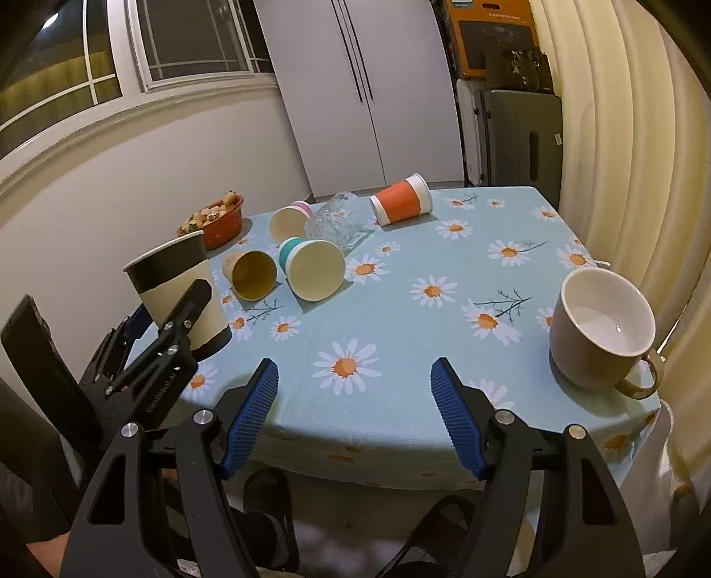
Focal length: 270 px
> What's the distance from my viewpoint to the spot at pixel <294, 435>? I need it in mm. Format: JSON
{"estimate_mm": 222}
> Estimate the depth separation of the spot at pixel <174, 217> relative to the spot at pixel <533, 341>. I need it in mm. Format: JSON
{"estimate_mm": 569}
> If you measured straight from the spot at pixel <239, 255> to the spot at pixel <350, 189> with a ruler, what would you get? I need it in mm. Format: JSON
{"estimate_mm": 1500}
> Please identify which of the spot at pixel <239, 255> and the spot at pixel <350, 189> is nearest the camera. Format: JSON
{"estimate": "spot at pixel <239, 255>"}
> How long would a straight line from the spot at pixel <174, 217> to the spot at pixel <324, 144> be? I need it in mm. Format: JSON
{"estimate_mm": 1092}
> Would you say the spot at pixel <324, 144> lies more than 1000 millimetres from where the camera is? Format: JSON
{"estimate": true}
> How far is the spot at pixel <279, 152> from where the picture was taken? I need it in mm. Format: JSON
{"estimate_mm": 1420}
